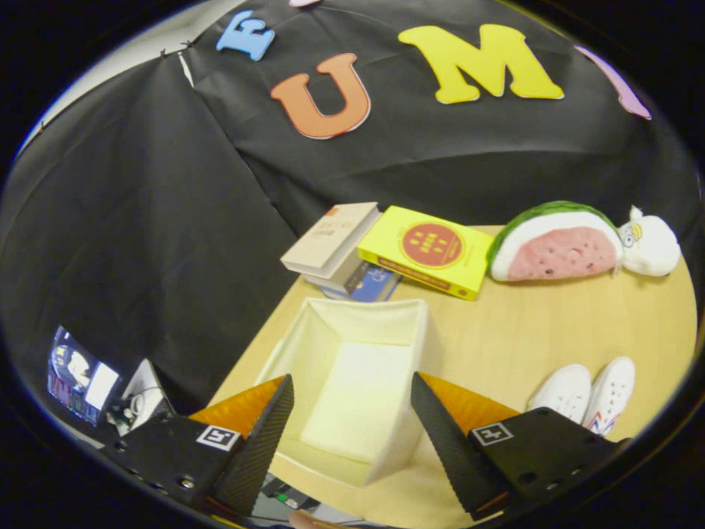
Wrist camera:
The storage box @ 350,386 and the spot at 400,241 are 13.2 inches apart.
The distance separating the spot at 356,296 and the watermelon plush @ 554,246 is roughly 16.3 inches.
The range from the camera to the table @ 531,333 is 12.3 inches.
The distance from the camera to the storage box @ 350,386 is 14.2 inches.
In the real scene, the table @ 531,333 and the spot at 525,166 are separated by 19.0 inches, point to point.
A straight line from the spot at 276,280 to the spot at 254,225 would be 11.2 inches long.
